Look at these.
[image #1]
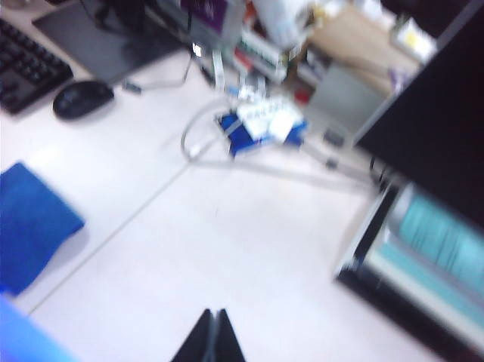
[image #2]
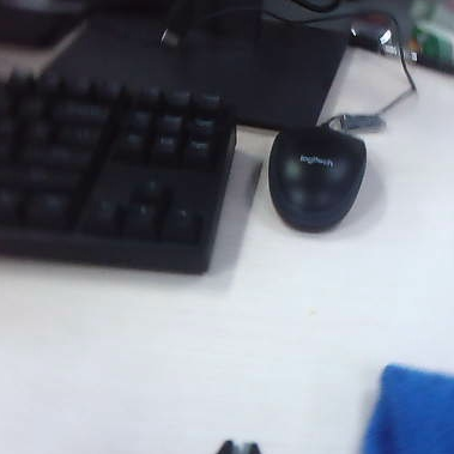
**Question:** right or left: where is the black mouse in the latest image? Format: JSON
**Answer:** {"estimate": "right"}

